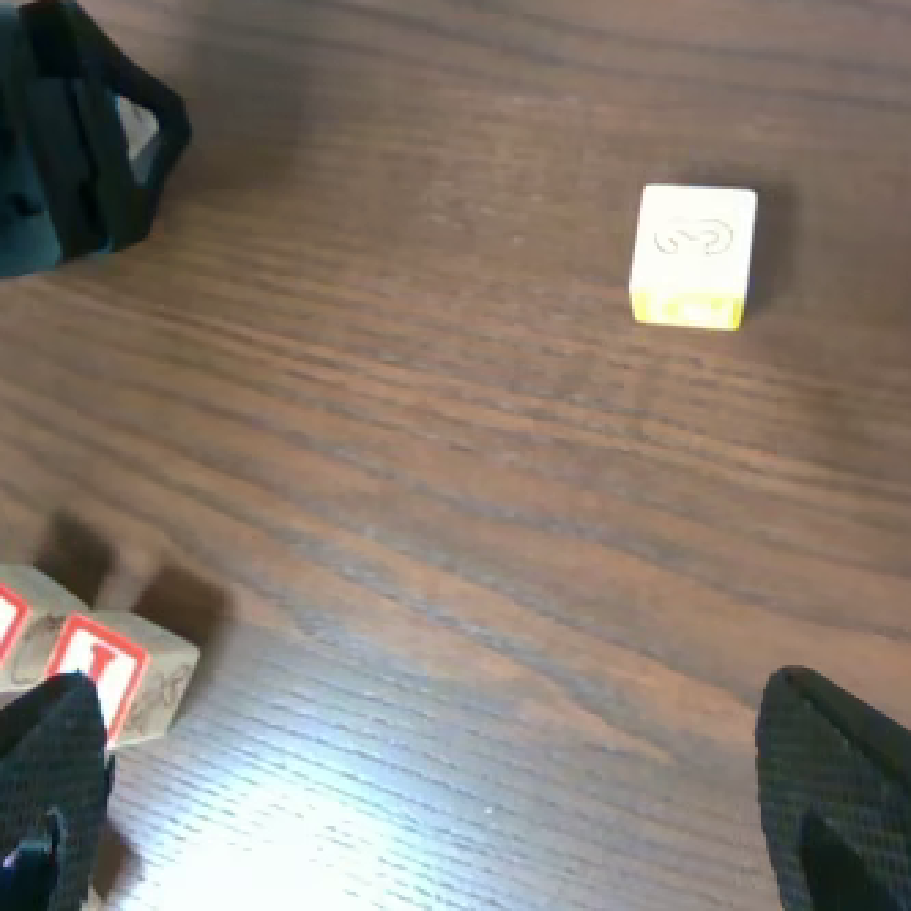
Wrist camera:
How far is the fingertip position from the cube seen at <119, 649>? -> ~18.3 centimeters.
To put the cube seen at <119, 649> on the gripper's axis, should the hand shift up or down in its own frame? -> Down.
